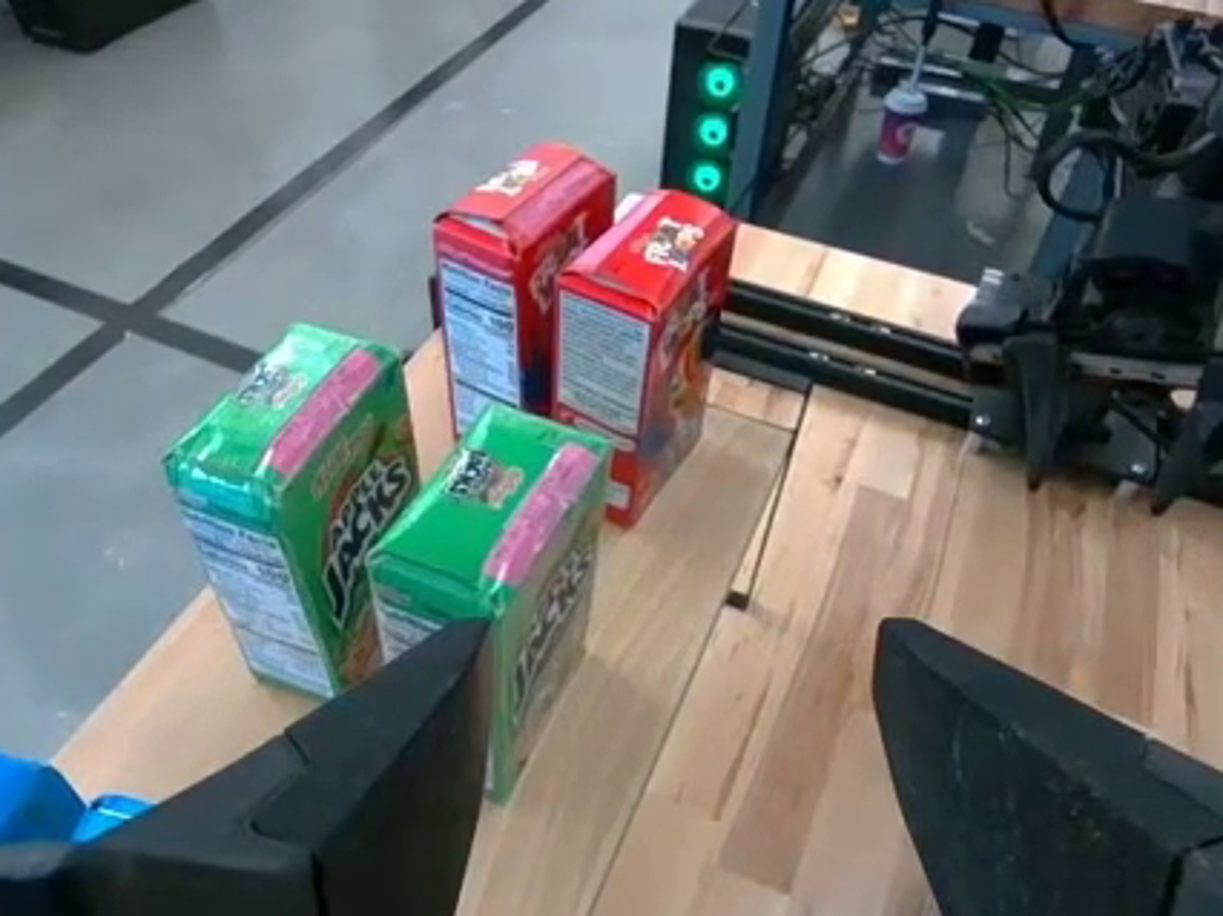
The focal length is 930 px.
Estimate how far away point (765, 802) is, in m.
0.488
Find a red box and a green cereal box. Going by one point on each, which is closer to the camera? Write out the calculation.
Red box: pixel (532, 216), depth: about 35.5 cm
Green cereal box: pixel (291, 469), depth: about 26.7 cm
Compare the depths: 26.7 < 35.5
Closer to the camera: green cereal box
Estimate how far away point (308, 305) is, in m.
2.108
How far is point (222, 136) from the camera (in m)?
2.609
